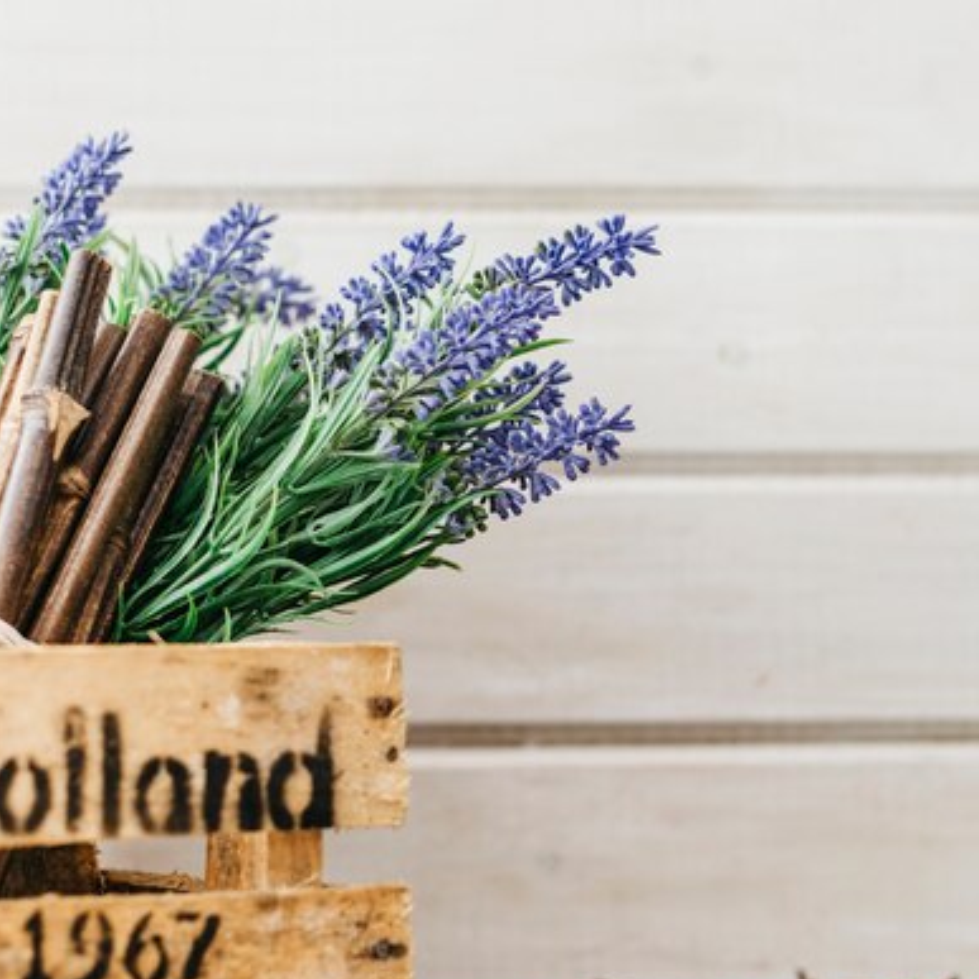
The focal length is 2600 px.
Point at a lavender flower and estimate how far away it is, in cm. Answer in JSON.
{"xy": [575, 259], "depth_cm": 92.8}
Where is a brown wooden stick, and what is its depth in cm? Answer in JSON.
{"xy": [41, 438], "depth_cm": 86.8}
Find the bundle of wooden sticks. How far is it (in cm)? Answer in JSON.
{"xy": [64, 509], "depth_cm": 88.2}
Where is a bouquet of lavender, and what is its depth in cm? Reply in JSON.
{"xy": [282, 431], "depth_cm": 93.8}
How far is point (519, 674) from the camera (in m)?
1.152
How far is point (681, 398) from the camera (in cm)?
115.9
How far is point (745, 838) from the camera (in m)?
1.153
